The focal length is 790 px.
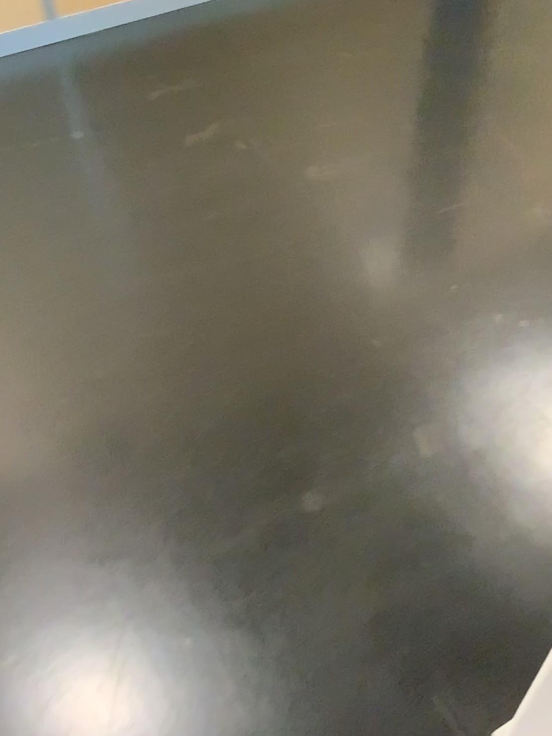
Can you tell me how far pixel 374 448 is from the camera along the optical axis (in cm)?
157

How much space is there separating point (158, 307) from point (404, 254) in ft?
2.02

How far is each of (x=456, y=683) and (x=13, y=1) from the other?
2474 mm

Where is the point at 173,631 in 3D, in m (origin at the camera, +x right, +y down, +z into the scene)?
(-0.17, 0.43, 1.33)

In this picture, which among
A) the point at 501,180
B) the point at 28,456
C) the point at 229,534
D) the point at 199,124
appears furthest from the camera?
the point at 199,124

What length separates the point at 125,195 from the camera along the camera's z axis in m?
2.15

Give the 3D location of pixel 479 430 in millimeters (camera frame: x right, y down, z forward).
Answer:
(405, 123, 1587)

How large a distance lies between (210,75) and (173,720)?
202 cm

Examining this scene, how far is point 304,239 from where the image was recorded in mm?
1997

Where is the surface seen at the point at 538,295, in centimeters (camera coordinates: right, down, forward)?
(61, -17, 184)

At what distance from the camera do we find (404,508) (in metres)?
1.48

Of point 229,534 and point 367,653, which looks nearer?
point 367,653

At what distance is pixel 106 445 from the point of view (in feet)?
5.20

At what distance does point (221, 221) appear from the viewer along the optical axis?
2058 mm

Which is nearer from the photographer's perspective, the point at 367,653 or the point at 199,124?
the point at 367,653

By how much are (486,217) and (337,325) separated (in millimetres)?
562

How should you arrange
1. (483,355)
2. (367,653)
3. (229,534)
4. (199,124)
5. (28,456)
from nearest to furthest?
(367,653), (229,534), (28,456), (483,355), (199,124)

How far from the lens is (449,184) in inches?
84.2

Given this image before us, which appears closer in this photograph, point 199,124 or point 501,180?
point 501,180

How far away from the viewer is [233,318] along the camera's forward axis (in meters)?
1.81

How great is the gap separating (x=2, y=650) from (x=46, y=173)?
138 cm

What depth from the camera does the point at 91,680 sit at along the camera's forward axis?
1286 mm

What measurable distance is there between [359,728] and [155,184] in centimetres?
150
